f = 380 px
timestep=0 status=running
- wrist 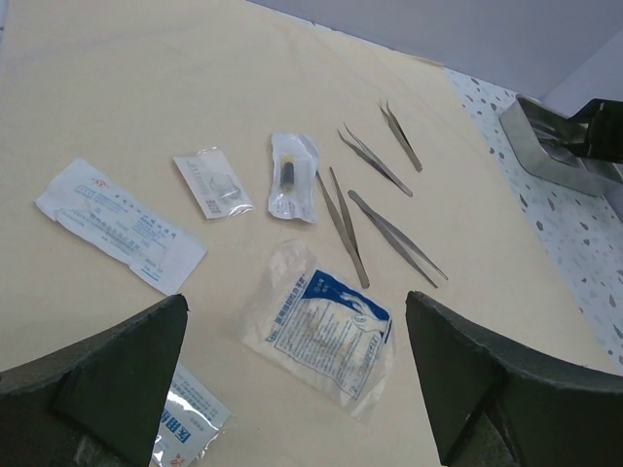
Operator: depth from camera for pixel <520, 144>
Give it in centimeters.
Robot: approx. 63.6 cm
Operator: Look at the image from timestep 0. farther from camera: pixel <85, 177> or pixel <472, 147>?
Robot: pixel <472, 147>
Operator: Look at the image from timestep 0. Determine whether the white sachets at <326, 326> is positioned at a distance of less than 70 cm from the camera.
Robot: yes
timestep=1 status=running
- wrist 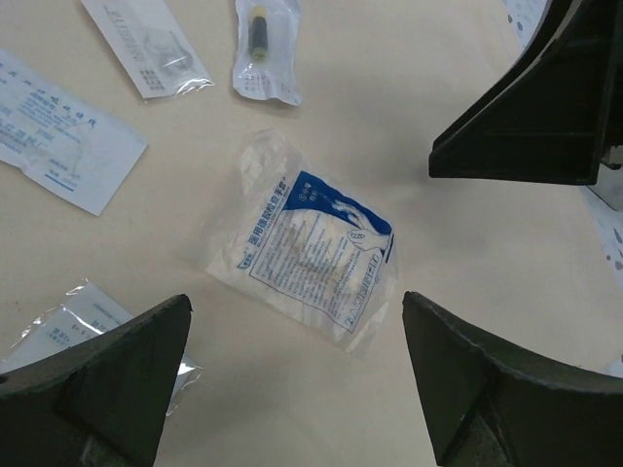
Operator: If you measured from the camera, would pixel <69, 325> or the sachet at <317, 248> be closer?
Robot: pixel <69, 325>
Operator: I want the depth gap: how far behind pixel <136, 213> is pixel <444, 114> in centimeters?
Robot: approx. 16.0 cm
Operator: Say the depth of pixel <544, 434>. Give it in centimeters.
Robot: approx. 6.0 cm
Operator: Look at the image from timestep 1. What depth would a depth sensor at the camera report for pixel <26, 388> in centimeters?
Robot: approx. 6.6 cm
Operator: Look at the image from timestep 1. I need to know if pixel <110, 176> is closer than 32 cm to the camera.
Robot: yes
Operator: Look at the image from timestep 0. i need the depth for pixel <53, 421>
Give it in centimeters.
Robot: approx. 7.1 cm
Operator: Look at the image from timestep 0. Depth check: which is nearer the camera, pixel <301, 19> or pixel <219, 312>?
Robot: pixel <219, 312>
